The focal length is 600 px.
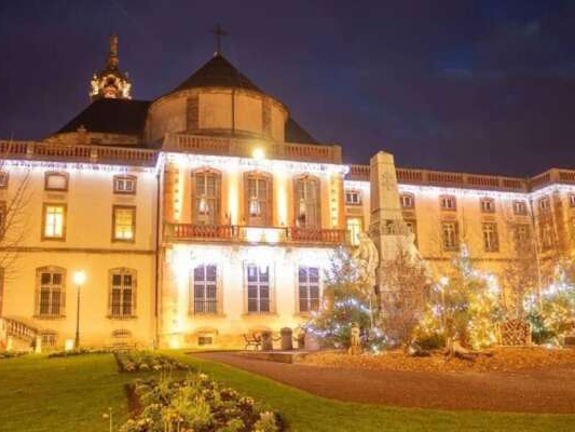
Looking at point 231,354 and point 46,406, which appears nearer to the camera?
point 46,406

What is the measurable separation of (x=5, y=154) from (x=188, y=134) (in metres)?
9.35

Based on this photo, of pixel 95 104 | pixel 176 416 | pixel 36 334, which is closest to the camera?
pixel 176 416

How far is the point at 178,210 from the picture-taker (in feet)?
102

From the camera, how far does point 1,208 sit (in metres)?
31.2

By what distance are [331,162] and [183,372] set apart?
881 inches

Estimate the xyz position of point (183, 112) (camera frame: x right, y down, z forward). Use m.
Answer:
(-6.19, -6.16, 35.54)

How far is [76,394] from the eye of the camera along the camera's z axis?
10.6 meters

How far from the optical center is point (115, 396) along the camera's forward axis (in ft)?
33.1

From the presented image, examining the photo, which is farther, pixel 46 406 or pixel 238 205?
pixel 238 205

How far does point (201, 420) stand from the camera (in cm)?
709

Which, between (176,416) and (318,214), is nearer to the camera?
(176,416)

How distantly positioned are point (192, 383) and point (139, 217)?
23.9 m

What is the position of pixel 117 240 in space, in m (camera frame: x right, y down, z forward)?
(-9.23, 1.31, 32.18)

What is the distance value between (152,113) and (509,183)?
991 inches

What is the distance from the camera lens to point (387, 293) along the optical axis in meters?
18.8

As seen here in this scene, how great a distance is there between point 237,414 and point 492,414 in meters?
3.67

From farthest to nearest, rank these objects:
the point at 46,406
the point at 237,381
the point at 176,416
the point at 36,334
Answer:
1. the point at 36,334
2. the point at 237,381
3. the point at 46,406
4. the point at 176,416

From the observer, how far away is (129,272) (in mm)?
31916

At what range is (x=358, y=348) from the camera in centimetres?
1756

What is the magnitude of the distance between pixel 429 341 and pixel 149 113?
27.2 metres

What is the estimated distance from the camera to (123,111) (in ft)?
139

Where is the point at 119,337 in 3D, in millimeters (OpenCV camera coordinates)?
(-8736, 6298, 30836)
